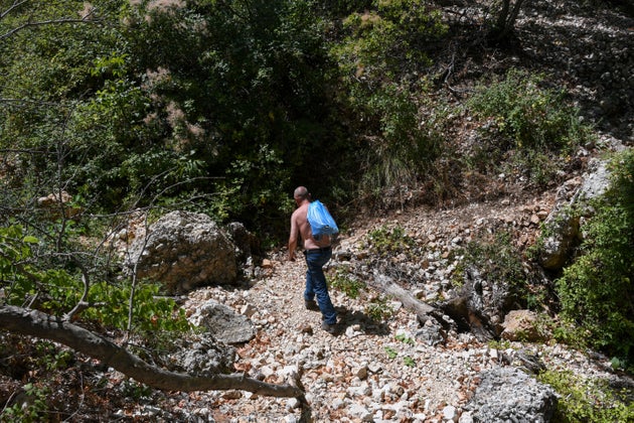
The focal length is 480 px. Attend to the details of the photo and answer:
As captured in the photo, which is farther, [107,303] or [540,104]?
[540,104]

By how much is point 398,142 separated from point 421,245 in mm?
1901

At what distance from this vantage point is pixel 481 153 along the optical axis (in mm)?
7637

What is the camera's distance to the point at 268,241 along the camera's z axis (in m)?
7.15

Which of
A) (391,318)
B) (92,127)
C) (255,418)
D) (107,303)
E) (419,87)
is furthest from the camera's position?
(419,87)

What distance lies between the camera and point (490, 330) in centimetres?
566

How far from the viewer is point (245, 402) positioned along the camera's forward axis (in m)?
4.09

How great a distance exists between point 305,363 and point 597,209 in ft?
14.0

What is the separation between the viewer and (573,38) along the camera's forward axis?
9.70m

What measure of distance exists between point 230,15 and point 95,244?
447cm

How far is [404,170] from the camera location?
7.55 m

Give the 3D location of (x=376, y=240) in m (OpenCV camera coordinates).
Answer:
(0.84, 0.40, 6.79)

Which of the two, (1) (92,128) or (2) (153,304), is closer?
(2) (153,304)

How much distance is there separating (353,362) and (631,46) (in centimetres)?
856

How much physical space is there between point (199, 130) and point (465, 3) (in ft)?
22.1

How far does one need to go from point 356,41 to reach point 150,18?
3.47 metres

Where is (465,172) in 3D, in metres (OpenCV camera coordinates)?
(2.33, -0.61, 7.55)

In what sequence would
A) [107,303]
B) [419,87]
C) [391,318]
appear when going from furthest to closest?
[419,87] → [391,318] → [107,303]

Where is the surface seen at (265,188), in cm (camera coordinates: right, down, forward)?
(-79, -35, 736)

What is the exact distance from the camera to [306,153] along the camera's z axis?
26.3 feet

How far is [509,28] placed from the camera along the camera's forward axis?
9.30 m

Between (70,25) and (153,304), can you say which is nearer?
(153,304)

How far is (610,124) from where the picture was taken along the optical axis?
25.7ft
